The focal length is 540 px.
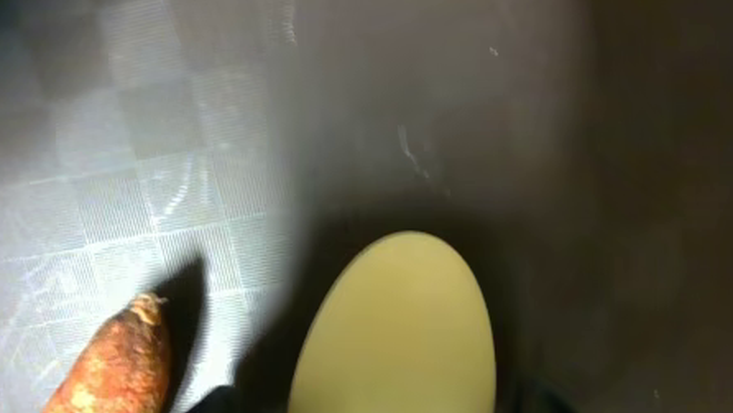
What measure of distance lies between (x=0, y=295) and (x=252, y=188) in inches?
1.98

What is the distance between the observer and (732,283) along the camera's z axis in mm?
90

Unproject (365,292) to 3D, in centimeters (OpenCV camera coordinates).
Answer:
(0.0, 1.3, 7.9)

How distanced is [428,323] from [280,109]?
0.135 ft

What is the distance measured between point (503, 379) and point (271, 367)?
0.04 m

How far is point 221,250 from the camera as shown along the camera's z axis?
0.300 ft

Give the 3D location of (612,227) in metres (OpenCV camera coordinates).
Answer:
(0.041, 0.004, 0.089)

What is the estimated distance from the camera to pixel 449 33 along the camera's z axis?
85 millimetres

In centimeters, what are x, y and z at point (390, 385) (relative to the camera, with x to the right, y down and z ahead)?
(0.3, 2.6, 7.6)

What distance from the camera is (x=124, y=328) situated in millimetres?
79

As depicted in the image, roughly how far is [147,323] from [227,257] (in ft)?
0.06

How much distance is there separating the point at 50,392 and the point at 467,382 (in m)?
0.08

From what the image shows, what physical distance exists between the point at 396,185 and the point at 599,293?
4.0cm

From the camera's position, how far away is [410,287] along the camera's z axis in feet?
0.26

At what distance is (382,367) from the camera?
76mm

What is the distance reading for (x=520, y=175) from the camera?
88 millimetres

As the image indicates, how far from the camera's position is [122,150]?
0.293 ft

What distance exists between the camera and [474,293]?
83 millimetres
